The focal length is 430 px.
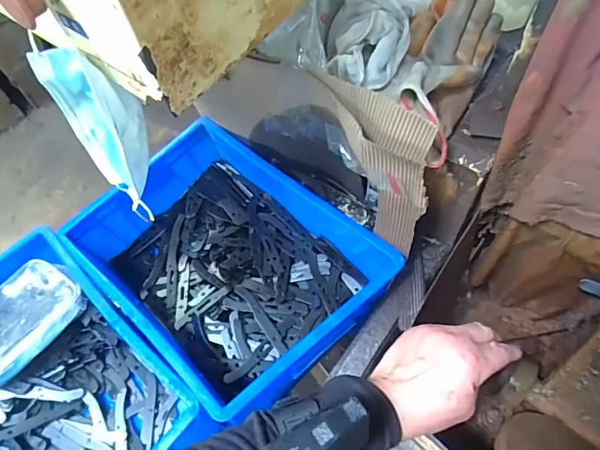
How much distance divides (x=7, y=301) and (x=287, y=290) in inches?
16.40

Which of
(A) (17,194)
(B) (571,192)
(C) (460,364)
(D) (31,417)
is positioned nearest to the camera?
(C) (460,364)

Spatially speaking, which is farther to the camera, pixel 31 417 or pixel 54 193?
pixel 54 193

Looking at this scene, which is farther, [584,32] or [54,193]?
[54,193]

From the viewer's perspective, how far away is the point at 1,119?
179.0cm

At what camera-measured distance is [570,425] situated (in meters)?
0.50

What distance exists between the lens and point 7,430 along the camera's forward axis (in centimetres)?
58.5

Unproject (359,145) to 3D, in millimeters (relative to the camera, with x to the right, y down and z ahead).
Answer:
(62, -83, 450)

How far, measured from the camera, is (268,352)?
601 millimetres

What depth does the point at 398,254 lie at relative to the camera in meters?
0.56

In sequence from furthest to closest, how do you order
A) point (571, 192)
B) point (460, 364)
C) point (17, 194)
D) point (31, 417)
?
point (17, 194) → point (31, 417) → point (571, 192) → point (460, 364)

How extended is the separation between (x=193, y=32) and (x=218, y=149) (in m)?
0.43

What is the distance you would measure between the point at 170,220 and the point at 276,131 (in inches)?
10.32

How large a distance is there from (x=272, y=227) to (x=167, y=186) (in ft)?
0.64

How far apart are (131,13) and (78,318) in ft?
1.69

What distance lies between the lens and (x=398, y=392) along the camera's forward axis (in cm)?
34.7

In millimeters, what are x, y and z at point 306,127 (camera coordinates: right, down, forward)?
(9, -131, 583)

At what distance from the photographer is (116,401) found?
0.61m

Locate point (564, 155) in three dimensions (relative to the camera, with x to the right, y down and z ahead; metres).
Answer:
(0.230, -0.061, 0.376)

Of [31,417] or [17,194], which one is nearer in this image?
[31,417]

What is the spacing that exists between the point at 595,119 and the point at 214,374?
523 mm

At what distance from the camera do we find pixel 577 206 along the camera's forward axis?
0.38 metres

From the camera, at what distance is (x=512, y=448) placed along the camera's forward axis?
44.3cm
